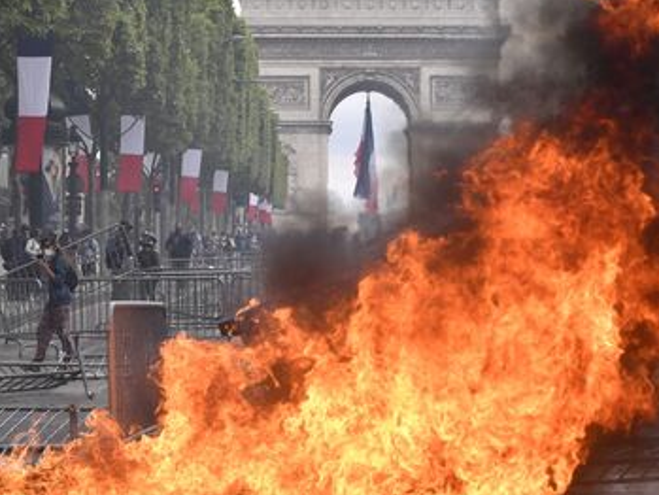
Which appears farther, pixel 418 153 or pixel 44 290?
pixel 44 290

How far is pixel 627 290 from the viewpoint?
8338 millimetres

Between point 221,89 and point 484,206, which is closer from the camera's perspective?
point 484,206

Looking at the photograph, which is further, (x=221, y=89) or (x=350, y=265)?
(x=221, y=89)

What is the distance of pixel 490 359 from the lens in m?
8.14

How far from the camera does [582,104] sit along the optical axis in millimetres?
8544

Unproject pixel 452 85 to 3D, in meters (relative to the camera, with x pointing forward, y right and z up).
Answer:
(10.98, 0.68, 0.90)

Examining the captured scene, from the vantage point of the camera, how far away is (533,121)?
28.4 ft

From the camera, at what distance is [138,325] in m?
11.5

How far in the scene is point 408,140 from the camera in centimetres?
1022

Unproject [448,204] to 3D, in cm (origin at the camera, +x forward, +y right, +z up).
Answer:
(870, 53, 19)

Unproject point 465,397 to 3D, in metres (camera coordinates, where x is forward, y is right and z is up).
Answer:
(8.09, 0.56, -0.62)

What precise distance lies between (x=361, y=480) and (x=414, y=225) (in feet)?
4.38

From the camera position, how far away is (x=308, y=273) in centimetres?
974

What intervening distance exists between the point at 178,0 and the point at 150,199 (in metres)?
8.30

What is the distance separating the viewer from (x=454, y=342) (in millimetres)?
8202

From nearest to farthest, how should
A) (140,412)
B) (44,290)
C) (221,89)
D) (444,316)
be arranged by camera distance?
(444,316) → (140,412) → (44,290) → (221,89)

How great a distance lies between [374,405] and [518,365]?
0.62 m

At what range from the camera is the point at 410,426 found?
8036 millimetres

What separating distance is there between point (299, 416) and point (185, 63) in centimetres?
4834

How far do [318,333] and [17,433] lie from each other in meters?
3.12

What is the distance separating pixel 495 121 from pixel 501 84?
0.83 ft

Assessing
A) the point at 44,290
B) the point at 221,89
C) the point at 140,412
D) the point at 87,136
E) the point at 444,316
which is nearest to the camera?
the point at 444,316
